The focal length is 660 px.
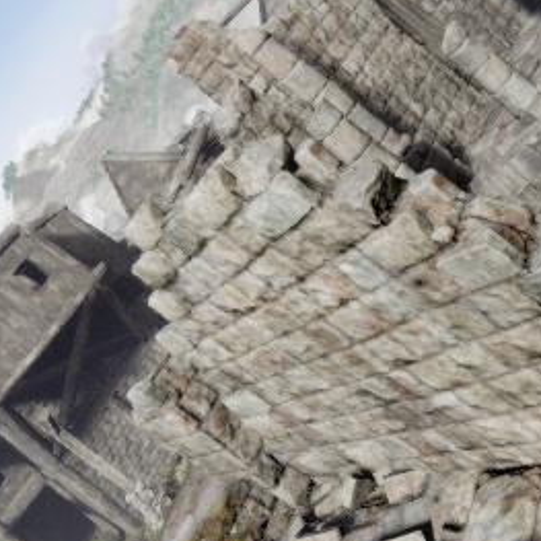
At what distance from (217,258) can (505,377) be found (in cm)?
271

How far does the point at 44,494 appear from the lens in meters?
25.4

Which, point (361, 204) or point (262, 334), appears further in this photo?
point (262, 334)

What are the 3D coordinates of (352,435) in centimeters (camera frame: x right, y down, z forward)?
(93, 180, 786)

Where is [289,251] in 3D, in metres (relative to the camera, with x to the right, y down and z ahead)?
(0.16, -0.19, 5.68)

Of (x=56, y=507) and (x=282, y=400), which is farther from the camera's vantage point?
(x=56, y=507)

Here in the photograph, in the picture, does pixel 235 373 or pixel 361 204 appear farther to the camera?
pixel 235 373

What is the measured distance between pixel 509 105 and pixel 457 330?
7.09m

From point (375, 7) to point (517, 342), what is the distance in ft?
35.5

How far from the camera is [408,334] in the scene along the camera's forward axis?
579 cm

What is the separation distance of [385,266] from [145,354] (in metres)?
19.1

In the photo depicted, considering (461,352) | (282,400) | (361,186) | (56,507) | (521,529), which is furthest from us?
(56,507)

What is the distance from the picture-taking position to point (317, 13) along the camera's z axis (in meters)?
13.1

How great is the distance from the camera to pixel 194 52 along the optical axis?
1154 cm

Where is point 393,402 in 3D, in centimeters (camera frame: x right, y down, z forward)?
(122, 125, 682)

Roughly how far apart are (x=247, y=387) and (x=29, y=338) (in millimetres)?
13506

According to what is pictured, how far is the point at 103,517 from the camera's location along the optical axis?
23011 millimetres

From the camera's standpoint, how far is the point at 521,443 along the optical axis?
247 inches

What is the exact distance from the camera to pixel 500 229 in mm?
4781

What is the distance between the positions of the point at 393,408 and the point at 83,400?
17.2 meters

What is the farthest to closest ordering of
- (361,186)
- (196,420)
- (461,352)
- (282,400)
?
(196,420)
(282,400)
(461,352)
(361,186)

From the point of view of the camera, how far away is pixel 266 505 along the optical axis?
9488 mm

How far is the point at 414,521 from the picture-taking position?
7228 mm
